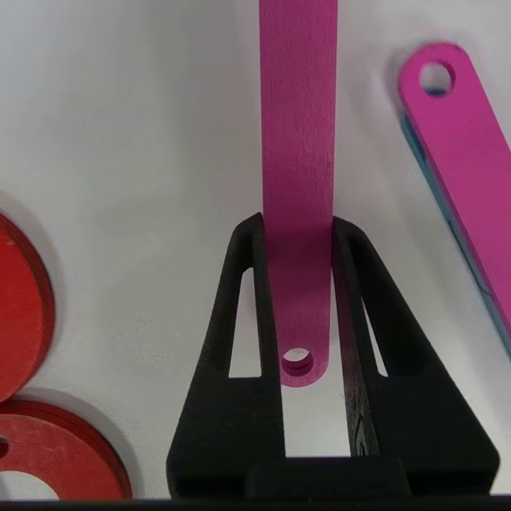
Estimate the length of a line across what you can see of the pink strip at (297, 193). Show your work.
Physical size ~ 1.7 cm
Endpoints: (263, 193), (333, 193)
Apparent size = 333 - 263 = 70 px
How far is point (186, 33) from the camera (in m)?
0.135
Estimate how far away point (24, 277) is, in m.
0.136
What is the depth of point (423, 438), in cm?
6.8
